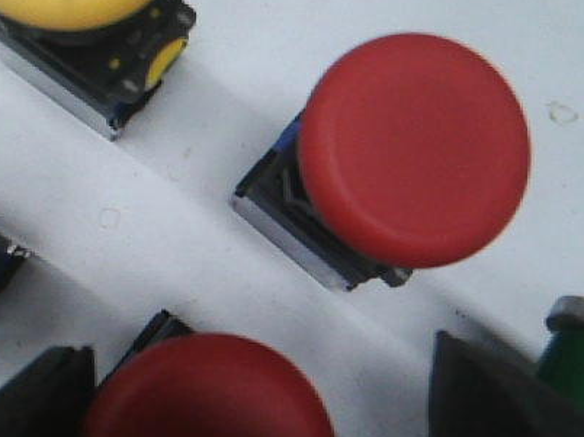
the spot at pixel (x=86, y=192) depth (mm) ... 176
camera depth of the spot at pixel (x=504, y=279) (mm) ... 196
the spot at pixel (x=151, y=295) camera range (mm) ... 176
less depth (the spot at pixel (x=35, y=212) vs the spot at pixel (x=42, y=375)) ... spot at pixel (x=42, y=375)
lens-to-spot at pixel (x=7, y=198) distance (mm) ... 172
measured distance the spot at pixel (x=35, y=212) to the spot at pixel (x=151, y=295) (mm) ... 35
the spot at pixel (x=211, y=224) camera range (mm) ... 181
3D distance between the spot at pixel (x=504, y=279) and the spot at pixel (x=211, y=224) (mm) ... 81
